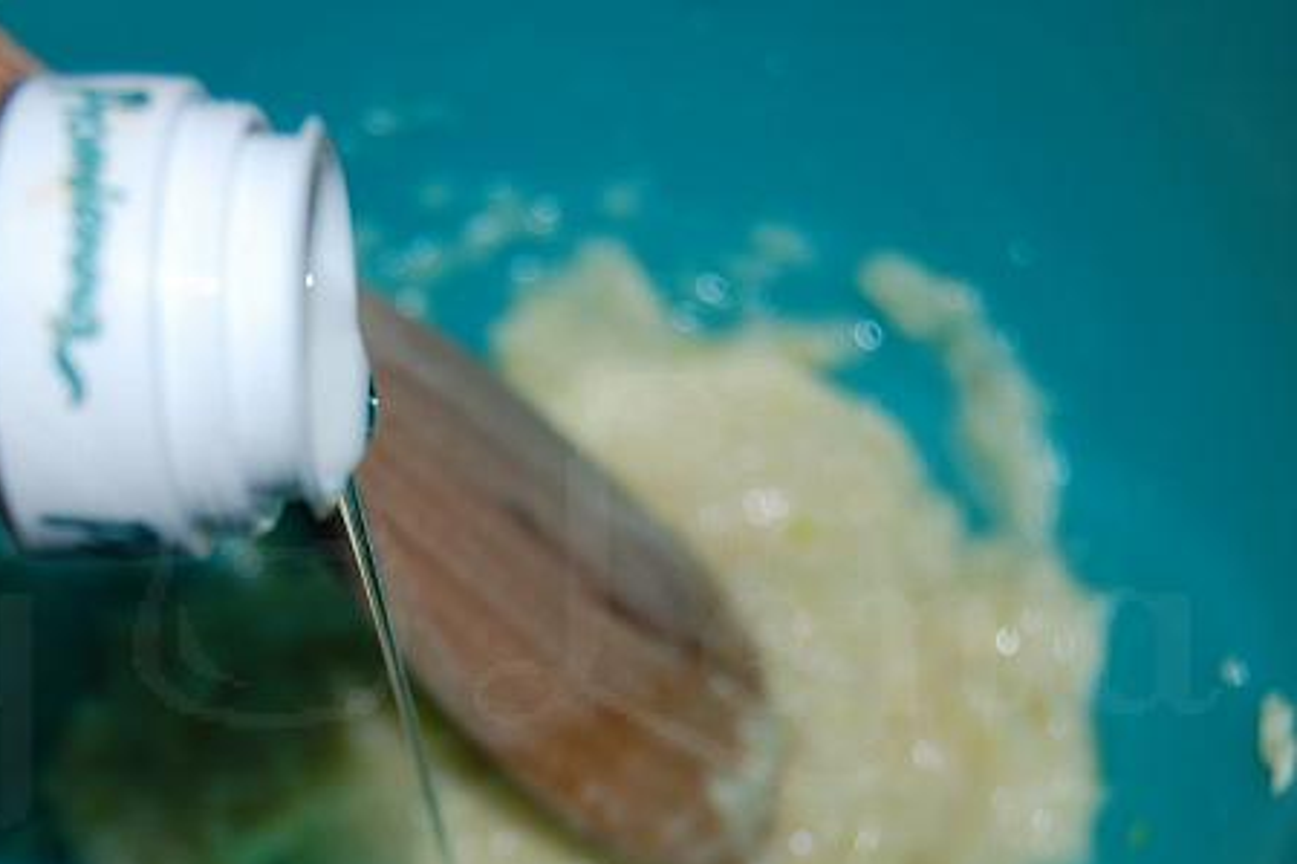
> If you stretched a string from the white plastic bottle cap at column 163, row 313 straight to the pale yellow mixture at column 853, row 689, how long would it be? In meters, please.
0.160 m
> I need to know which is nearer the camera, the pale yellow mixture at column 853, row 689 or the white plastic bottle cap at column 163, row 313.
the white plastic bottle cap
